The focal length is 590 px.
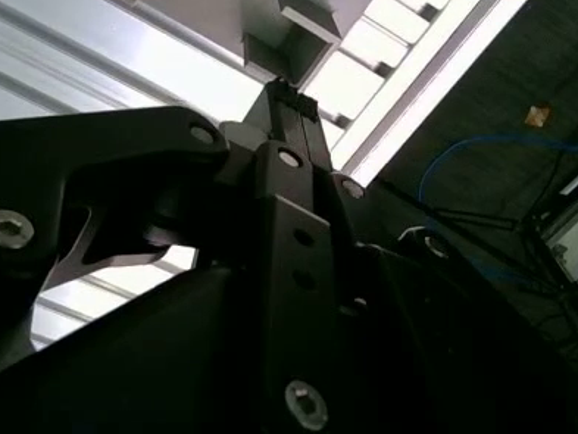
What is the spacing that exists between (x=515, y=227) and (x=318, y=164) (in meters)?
1.315

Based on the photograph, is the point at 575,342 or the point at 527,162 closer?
the point at 527,162

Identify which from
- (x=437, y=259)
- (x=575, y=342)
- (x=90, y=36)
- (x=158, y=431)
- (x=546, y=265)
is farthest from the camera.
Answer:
(x=575, y=342)

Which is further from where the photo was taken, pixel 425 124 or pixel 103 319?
pixel 425 124

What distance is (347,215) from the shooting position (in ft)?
0.403

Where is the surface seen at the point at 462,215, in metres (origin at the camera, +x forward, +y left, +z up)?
(1.447, -0.414, 0.007)

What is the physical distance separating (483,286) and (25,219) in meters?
0.087

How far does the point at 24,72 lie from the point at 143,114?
24.5 cm

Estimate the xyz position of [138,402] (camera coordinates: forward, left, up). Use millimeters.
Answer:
(67, 17, -21)

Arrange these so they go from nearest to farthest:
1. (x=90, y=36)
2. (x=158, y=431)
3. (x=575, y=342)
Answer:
(x=158, y=431), (x=90, y=36), (x=575, y=342)

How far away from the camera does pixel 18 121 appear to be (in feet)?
0.293

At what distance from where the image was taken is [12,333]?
7.7 centimetres

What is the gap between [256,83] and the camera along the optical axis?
1.103ft

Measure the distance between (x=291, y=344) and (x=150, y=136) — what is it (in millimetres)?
51

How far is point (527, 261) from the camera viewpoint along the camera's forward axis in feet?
4.544

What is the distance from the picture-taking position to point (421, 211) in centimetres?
142.8

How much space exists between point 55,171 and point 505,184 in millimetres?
1438

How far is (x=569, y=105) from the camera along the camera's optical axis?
1.298m

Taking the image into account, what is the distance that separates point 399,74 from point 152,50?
0.142 metres

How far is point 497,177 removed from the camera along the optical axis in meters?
1.404

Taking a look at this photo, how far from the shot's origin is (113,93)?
328 mm

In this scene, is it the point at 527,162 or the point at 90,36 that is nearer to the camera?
the point at 90,36

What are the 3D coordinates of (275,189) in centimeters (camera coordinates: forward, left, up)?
(11.2, 0.3, 0.5)
